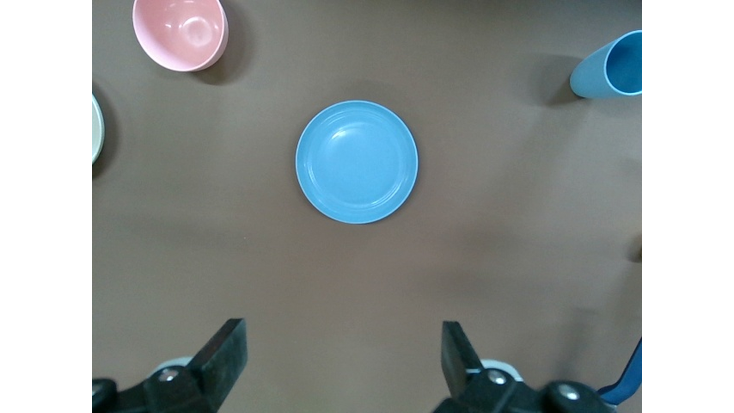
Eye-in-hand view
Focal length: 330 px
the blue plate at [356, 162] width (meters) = 0.201
